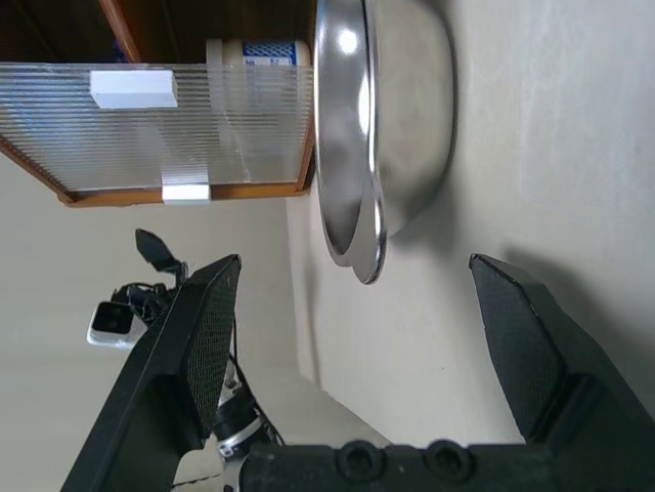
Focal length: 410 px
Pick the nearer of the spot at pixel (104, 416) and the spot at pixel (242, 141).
The spot at pixel (104, 416).

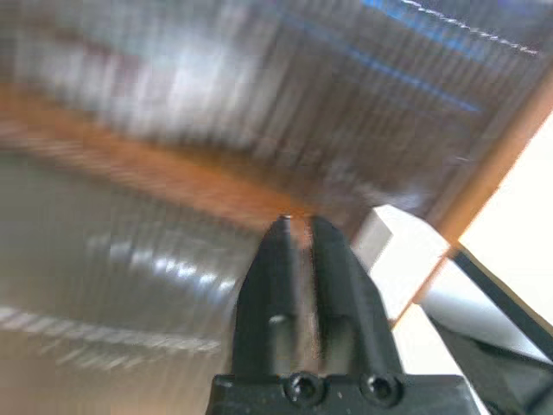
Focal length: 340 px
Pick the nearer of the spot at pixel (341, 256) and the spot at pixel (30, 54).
The spot at pixel (341, 256).

